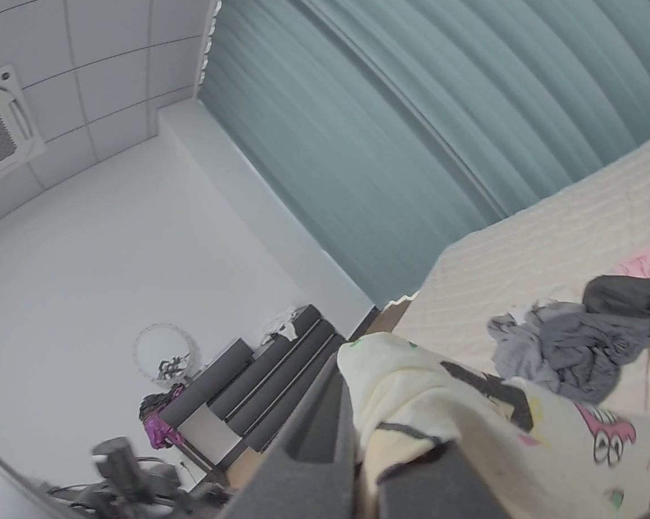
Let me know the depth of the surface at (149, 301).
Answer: Roughly 234.9 cm.
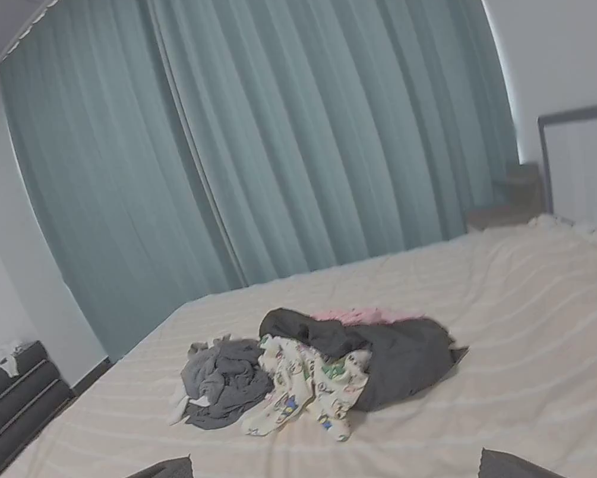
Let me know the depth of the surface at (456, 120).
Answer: Roughly 143.8 cm.
